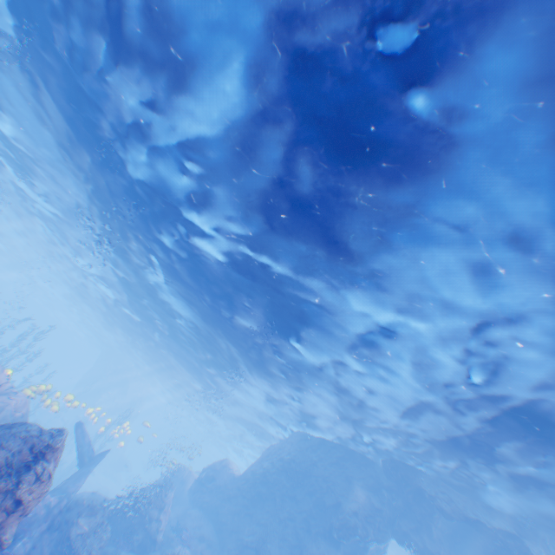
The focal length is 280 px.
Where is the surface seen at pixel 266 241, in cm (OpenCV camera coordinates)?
(-41, -136, 1051)

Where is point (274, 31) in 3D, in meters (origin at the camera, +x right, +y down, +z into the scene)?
(-0.07, -5.45, 6.15)

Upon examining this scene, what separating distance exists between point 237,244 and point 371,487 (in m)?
17.0

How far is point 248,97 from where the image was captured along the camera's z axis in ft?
24.3

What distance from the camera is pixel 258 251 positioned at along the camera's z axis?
1113 cm

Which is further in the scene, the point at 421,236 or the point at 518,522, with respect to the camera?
the point at 518,522

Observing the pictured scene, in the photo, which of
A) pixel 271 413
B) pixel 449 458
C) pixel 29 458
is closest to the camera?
pixel 29 458

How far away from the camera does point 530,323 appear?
23.5ft

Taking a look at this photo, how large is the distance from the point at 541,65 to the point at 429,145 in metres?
1.87

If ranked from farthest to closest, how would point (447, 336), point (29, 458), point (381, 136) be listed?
point (447, 336), point (29, 458), point (381, 136)

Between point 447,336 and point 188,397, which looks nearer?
point 447,336

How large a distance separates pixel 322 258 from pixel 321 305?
2385 mm

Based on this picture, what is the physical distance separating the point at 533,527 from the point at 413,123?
61.8 ft

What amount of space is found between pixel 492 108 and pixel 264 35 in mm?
5036

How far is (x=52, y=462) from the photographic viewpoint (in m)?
7.16

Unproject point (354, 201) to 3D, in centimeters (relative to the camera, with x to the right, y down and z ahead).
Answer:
(211, -209, 764)

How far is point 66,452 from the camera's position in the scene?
34625 mm

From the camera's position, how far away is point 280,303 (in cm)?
1255

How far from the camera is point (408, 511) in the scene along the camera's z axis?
15.6 m

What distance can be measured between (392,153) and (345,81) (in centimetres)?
185

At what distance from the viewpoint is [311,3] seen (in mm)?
5520

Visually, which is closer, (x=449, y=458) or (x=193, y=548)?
(x=449, y=458)

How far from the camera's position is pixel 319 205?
8.31 metres
